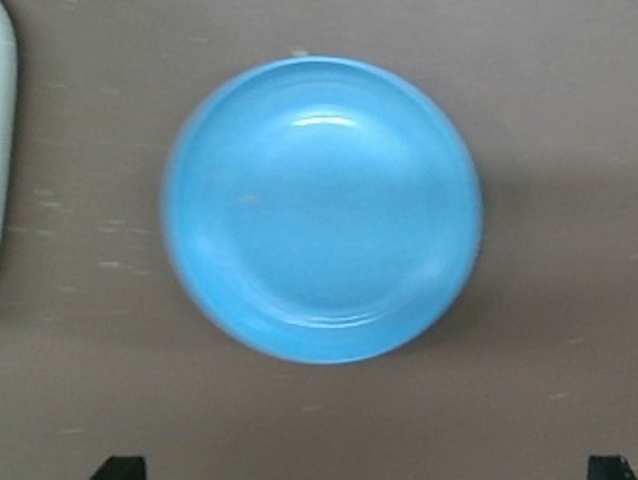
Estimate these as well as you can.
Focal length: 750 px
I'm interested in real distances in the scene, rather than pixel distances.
[INFO] the spot at (403, 45) / the spot at (367, 199) distance: 10 cm
[INFO] depth at the spot at (345, 43): 48 cm
[INFO] measured depth of the spot at (403, 45): 47 cm
[INFO] direct distance the spot at (345, 43)–the spot at (12, 78): 22 cm
[INFO] camera-to-spot at (211, 349) distance: 54 cm
[INFO] the spot at (211, 349) / the spot at (263, 24) distance: 23 cm
